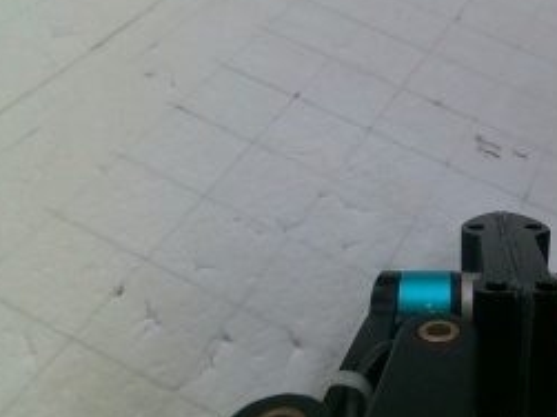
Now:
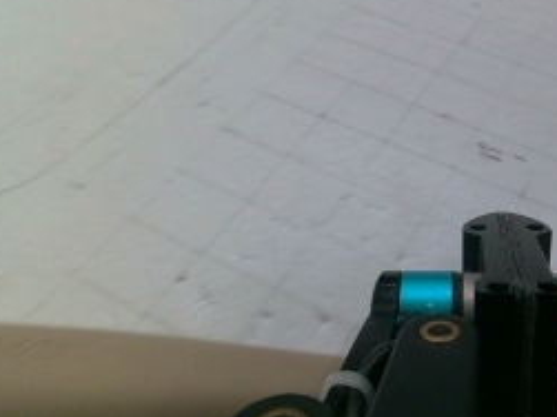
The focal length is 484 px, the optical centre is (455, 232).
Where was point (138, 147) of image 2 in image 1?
[66, 124]
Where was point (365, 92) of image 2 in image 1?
[345, 70]
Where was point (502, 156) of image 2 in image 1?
[502, 152]
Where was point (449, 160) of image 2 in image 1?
[442, 155]
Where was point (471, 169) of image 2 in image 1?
[467, 166]
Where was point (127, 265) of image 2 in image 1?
[49, 273]
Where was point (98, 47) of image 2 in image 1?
out of view
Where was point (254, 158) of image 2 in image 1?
[212, 144]
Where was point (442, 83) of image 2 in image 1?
[434, 64]
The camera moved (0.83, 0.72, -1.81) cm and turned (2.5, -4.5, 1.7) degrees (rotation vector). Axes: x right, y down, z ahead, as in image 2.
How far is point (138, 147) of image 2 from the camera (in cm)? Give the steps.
In image 1: (66, 124)
Lens distortion: small
Without the rotation = (66, 124) rotated by (-2.5, 4.5, -1.7) degrees = (125, 162)
Disparity in y = 162 − 147 = 15 px
Pixels from centre = 162 − 232 = -70 px
Depth = (focal length × move down − pixels from centre × move ahead) ÷ disparity = (484 × 0.72 − (-70) × (-1.81)) ÷ 15 = (348.48 − 126.7) ÷ 15 = 221.78 ÷ 15 = 14.8 cm
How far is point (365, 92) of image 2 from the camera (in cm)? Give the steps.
In image 1: (345, 70)
Lens distortion: small
Without the rotation = (345, 70) rotated by (-2.5, 4.5, -1.7) degrees = (381, 98)
Disparity in x = 381 − 365 = 16 px
Pixels from centre = 381 − 455 = -74 px
Depth = (focal length × move right − pixels from centre × move ahead) ÷ disparity = (484 × 0.83 − (-74) × (-1.81)) ÷ 16 = (401.72 − 133.94) ÷ 16 = 267.78 ÷ 16 = 16.7 cm
